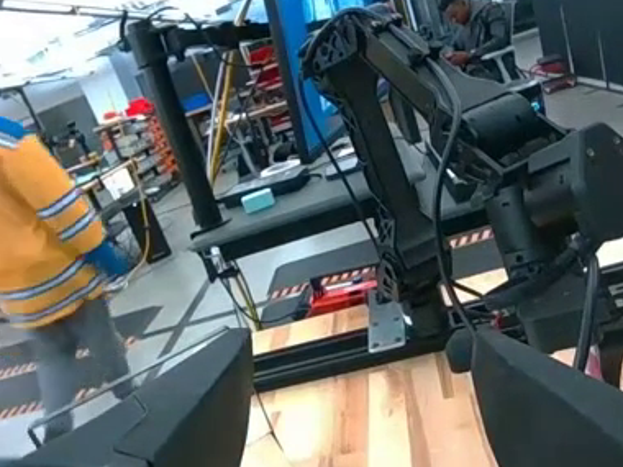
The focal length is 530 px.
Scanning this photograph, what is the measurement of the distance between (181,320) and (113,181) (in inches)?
65.52

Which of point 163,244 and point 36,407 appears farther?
point 163,244

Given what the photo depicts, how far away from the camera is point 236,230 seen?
39.27 inches

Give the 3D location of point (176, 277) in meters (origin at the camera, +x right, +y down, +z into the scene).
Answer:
(-1.022, 0.338, 4.026)

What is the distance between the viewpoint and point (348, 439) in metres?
0.573

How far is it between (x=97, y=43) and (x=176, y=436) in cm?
537.9

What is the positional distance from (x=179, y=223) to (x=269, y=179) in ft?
12.562

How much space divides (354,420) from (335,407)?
1.57 inches

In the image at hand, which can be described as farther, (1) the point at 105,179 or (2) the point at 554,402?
(1) the point at 105,179

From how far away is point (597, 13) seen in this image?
4.163 metres

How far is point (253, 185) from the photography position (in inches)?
44.70

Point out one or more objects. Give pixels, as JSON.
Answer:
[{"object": "person", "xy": [35, 238]}]

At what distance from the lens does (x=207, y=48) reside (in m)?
1.045

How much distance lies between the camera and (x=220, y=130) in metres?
1.175

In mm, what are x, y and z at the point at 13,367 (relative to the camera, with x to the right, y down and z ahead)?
(-1934, 875, 3410)

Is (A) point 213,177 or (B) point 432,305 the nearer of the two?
(B) point 432,305

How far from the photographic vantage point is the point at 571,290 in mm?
373

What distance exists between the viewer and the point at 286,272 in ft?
9.516
